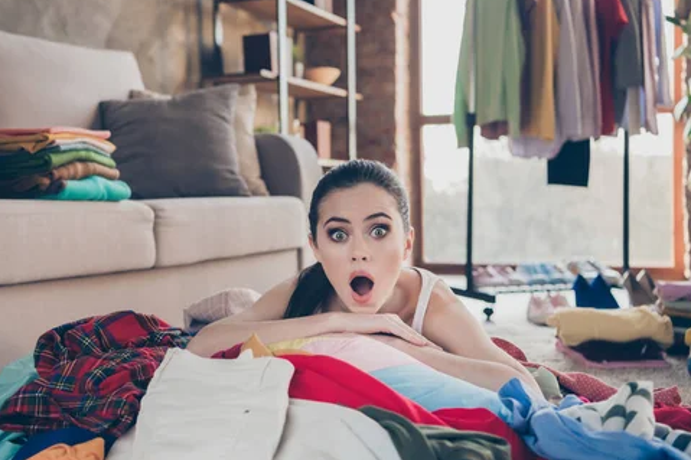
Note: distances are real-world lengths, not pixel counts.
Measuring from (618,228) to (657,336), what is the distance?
2751 mm

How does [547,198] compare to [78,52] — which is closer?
[78,52]

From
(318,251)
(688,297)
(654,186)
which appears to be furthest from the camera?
(654,186)

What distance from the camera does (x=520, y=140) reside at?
3.39 metres

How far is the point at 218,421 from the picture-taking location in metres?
0.77

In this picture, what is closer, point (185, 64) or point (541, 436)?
point (541, 436)

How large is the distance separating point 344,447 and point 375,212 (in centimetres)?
60

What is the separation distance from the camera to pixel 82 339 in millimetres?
1225

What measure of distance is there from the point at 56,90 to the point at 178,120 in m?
0.44

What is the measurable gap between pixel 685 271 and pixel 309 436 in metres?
4.28

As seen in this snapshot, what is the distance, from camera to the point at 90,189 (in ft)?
6.58

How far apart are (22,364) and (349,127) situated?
3425 mm

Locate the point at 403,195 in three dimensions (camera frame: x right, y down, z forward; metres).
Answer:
(0.10, -0.06, 1.35)

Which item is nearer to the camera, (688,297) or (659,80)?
(688,297)

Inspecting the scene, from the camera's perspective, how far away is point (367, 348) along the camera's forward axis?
42.1 inches

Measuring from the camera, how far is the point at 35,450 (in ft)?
3.13

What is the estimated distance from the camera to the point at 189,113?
277 centimetres

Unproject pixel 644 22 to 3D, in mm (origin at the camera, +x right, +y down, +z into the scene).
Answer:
(1343, -936, 3368)

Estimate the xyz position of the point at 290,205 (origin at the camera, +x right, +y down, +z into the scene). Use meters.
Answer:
(-0.21, -0.10, 2.86)

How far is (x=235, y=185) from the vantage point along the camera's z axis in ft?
9.11

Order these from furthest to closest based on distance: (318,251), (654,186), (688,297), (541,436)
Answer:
1. (654,186)
2. (688,297)
3. (318,251)
4. (541,436)

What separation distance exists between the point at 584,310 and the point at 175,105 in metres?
1.63

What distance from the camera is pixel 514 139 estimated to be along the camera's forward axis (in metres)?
3.39
